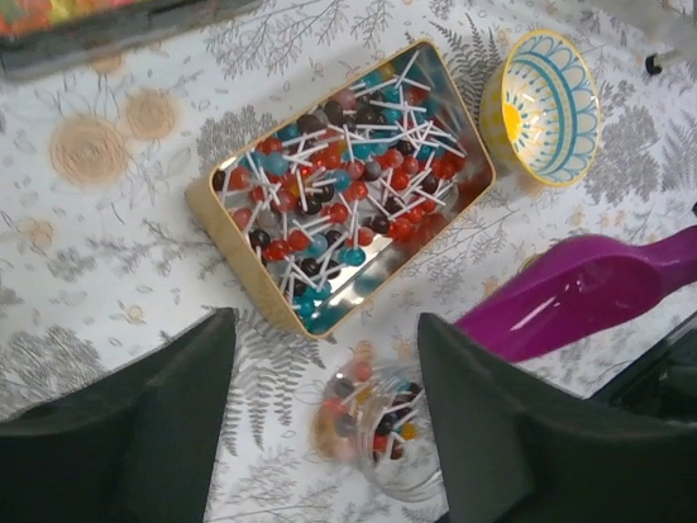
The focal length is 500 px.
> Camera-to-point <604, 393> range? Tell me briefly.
Measured from the camera, point <604, 393> is 52.0 cm away.
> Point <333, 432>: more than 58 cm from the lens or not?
No.
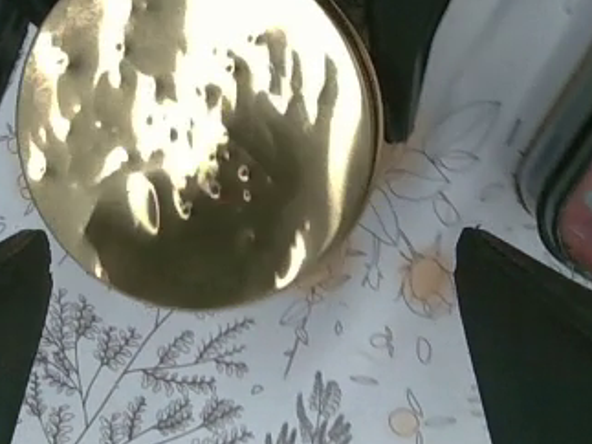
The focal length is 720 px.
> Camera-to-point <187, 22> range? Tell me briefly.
Measured from the camera, point <187, 22> is 15.0 cm away.
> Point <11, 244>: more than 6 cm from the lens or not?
Yes.
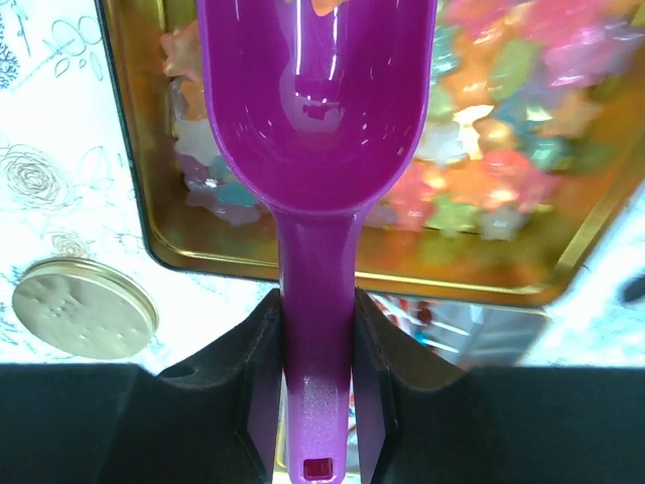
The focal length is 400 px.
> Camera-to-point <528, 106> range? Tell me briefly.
Measured from the camera, point <528, 106> is 15.1 cm away.
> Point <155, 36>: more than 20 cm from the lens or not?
No.
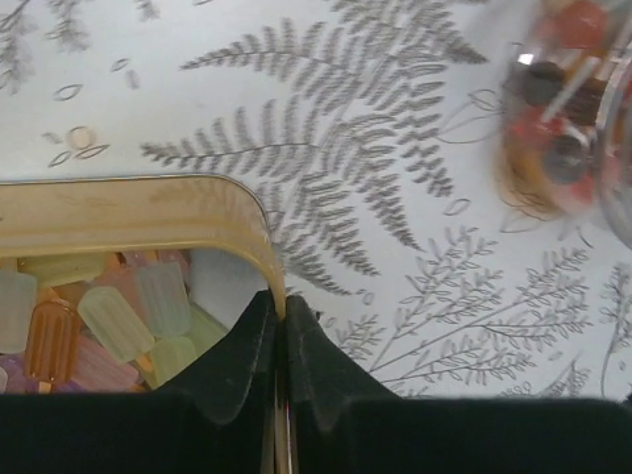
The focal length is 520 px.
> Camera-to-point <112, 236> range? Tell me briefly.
Measured from the camera, point <112, 236> is 12.3 cm away.
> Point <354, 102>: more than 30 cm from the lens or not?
No.
